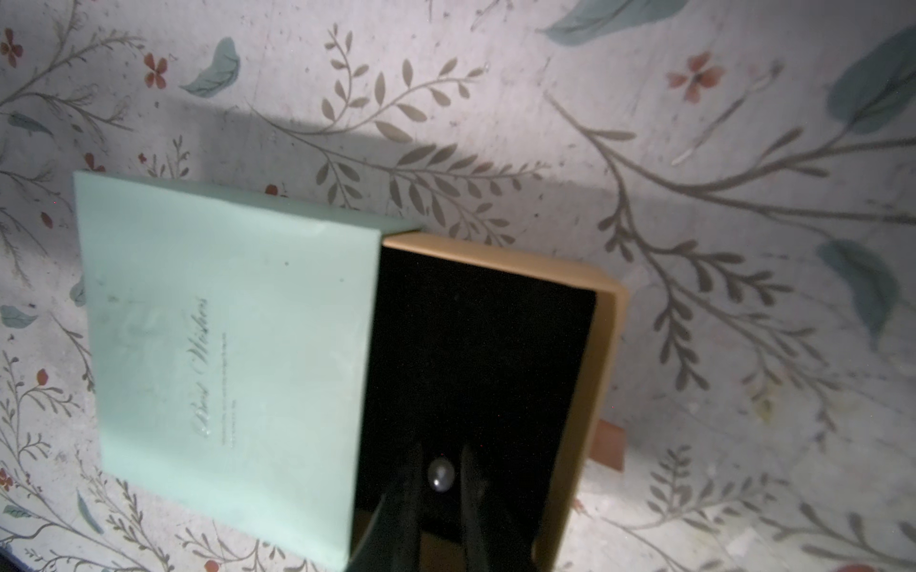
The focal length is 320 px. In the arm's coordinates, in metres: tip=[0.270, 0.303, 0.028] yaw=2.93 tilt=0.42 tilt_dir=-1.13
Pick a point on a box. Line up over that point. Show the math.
Box: at (303, 336)
Going straight down, the gripper lands at: (460, 428)
Gap right in the picture ≈ -0.035 m
Gap up in the picture ≈ 0.038 m
Picture right, in the arm's axes = (cos(yaw), sin(yaw)) = (cos(2.93), sin(2.93)) = (-0.978, 0.210)
Picture up, in the arm's axes = (-sin(yaw), cos(yaw)) = (-0.210, -0.978)
Move = gap right × picture right + gap up × picture up = -0.035 × (-0.978, 0.210) + 0.038 × (-0.210, -0.978) = (0.026, -0.045) m
Target = tip + move = (0.270, 0.303) + (0.026, -0.045) = (0.296, 0.258) m
Length of the move = √(0.026² + (-0.045)²) = 0.052 m
Lined up before moving (within 0.02 m)? 0.052 ≥ 0.02, so no
